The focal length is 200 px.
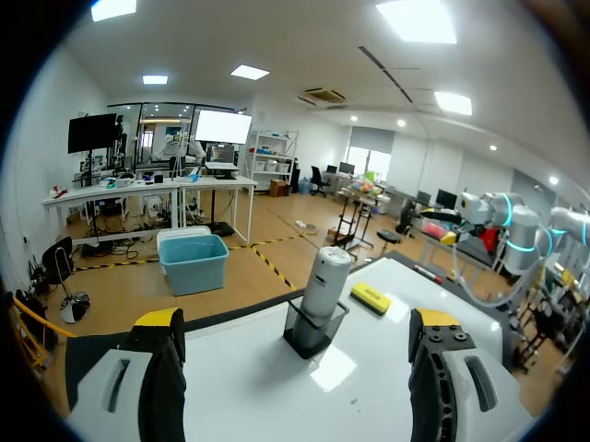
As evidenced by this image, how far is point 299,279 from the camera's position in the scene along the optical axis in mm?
1798

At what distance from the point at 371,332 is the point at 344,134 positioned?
6126mm

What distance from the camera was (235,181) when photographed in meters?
1.80

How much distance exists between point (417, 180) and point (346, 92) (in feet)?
8.67

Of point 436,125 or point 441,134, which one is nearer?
point 436,125

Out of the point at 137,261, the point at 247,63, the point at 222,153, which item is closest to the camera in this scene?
the point at 137,261

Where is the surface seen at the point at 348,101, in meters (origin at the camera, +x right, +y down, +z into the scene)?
(1.089, -2.841, 3.632)

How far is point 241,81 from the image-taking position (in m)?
3.08

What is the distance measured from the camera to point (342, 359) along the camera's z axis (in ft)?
0.95

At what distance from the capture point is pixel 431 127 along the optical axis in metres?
3.13

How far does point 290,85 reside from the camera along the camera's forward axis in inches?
124.54

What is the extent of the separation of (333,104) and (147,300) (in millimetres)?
5140

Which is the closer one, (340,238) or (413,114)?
(340,238)

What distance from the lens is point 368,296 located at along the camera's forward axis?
0.44 m

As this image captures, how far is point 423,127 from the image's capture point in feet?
10.98

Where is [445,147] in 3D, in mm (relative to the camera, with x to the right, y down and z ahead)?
(3430, -1883, 3343)

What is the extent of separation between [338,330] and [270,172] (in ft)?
14.70

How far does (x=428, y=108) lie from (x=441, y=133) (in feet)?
3.67

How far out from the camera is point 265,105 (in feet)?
13.38

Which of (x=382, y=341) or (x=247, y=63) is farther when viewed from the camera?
(x=247, y=63)

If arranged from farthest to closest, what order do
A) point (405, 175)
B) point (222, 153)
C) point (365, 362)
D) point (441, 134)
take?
point (405, 175) > point (441, 134) > point (222, 153) > point (365, 362)

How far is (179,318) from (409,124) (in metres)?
4.98

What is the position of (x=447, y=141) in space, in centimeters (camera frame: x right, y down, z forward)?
(347.9, -203.8, 326.9)
